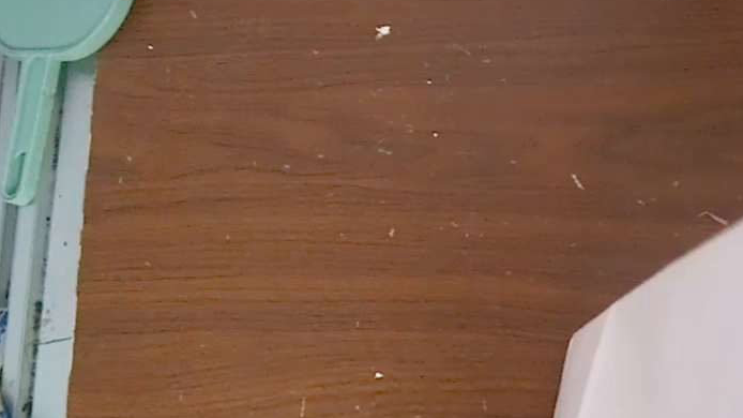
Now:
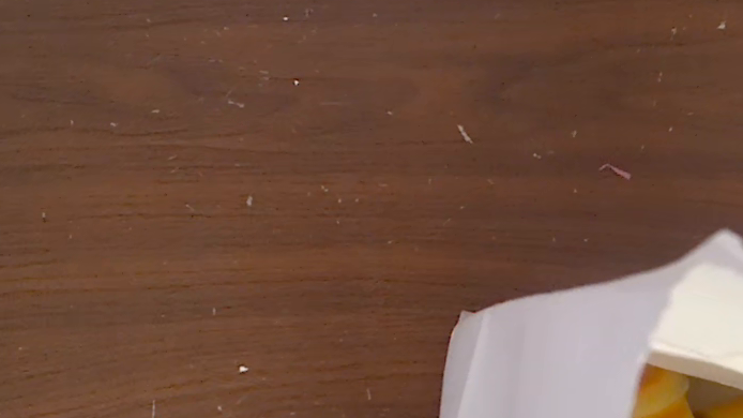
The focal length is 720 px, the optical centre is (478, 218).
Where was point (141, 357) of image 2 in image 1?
[297, 359]
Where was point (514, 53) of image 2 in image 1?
[623, 112]
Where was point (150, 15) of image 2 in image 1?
[319, 78]
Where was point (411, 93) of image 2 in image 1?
[532, 145]
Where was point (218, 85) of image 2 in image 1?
[371, 135]
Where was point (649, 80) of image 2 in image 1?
out of view
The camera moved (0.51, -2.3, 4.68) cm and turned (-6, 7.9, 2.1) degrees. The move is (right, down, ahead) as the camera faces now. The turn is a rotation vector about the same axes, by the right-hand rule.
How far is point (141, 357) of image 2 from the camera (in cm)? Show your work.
Same point in image 1: (297, 359)
Lens distortion: small, but non-square pixels can throw off triangulation
Depth by eye ≈ 31.9 cm
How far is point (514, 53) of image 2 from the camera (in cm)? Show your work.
Same point in image 1: (623, 112)
Lens distortion: small, but non-square pixels can throw off triangulation
Depth by eye ≈ 35.2 cm
